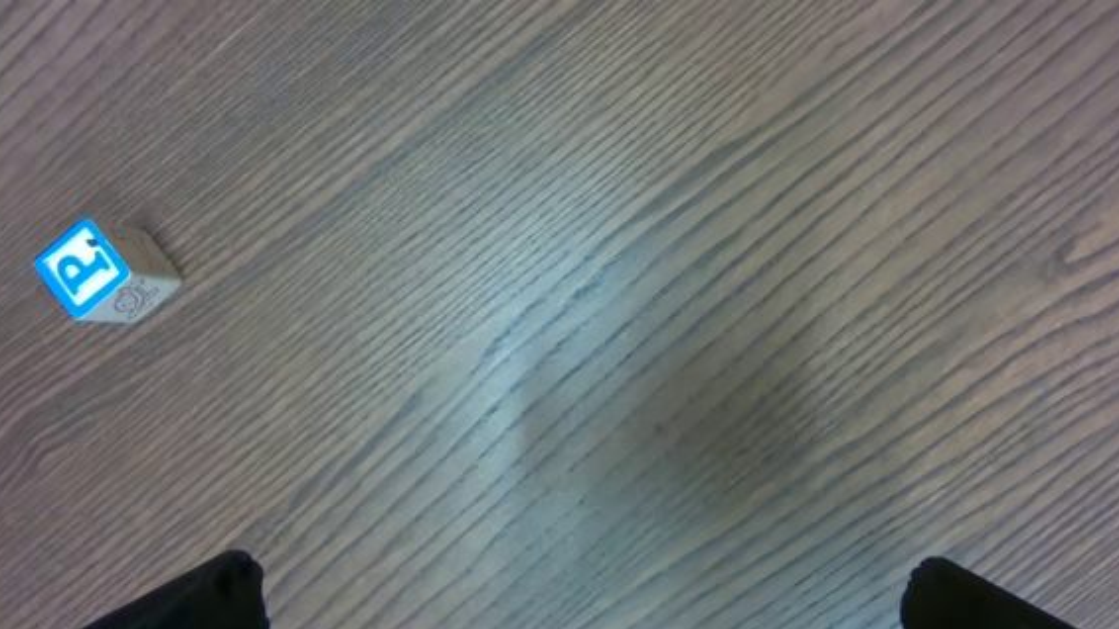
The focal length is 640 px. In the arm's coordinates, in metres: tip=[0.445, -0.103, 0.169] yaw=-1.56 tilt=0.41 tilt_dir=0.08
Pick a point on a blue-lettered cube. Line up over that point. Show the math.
Blue-lettered cube: at (105, 269)
Where the gripper would land: (612, 429)
Error right in the picture ≈ -0.198 m
Error up in the picture ≈ 0.063 m
Picture right, in the arm's axes = (cos(yaw), sin(yaw)) = (cos(-1.56), sin(-1.56)) = (0.011, -1.000)
Picture up, in the arm's axes = (-sin(yaw), cos(yaw)) = (1.000, 0.011)
Move = error right · picture right + error up · picture up = -0.198 · (0.011, -1.000) + 0.063 · (1.000, 0.011) = (0.061, 0.199) m
Goal = tip + move = (0.445, -0.103) + (0.061, 0.199) = (0.506, 0.096) m
Distance to move = √(0.061² + 0.199²) = 0.208 m
Lined up already (within 0.02 m)? 0.208 ≥ 0.02, so no
